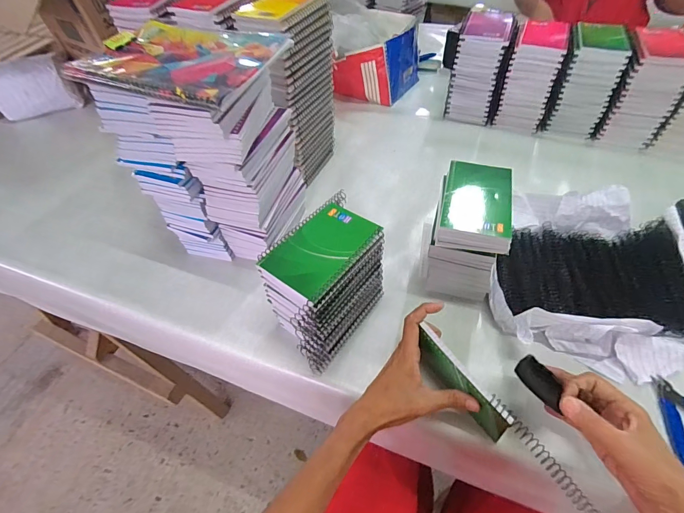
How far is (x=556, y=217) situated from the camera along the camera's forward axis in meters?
0.572

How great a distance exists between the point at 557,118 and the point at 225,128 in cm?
66.9

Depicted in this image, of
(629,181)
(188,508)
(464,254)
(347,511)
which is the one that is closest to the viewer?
(464,254)

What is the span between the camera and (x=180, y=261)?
602 millimetres

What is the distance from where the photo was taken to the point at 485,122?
78.8 centimetres

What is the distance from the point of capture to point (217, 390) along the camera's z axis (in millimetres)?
1209

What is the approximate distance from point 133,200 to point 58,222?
0.128m

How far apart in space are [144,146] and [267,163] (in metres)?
0.147

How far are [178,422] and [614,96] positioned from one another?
1.398 meters

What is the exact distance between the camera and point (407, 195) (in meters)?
0.685

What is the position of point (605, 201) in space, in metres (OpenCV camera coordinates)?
(0.402, -0.084, 0.565)

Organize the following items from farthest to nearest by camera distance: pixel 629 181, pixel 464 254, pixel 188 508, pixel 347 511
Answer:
pixel 188 508 → pixel 629 181 → pixel 347 511 → pixel 464 254

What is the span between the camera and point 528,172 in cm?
69.2

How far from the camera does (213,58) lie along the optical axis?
406 mm

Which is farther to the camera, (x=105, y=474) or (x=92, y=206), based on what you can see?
(x=105, y=474)

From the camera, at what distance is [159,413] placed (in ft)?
3.888

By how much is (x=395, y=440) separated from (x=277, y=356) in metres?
0.194

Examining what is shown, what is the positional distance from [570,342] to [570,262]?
0.134 metres

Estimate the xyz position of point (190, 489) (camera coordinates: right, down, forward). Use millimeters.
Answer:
(-427, 655, 1041)

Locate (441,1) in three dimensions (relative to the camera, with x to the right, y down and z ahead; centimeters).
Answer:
(52.5, -135.2, 196.5)

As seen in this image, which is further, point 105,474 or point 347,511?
point 105,474

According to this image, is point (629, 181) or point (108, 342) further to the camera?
point (108, 342)

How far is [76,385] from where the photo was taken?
1.186 metres
